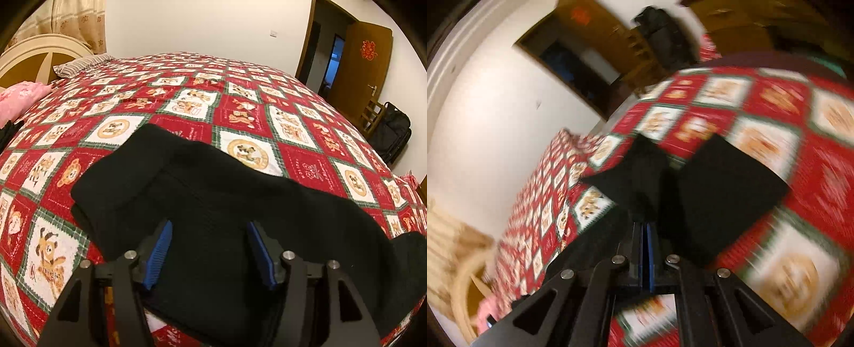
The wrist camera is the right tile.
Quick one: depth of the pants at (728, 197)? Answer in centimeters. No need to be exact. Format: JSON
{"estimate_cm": 13}

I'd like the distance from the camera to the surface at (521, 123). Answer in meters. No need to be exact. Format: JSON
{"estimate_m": 1.67}

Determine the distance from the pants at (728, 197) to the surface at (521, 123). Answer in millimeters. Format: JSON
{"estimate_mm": 2456}

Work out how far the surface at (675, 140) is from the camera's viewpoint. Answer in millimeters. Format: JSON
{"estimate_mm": 218}

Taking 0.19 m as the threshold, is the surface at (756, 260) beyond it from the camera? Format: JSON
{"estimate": false}

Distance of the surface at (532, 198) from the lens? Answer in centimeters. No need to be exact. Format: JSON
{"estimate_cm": 69}

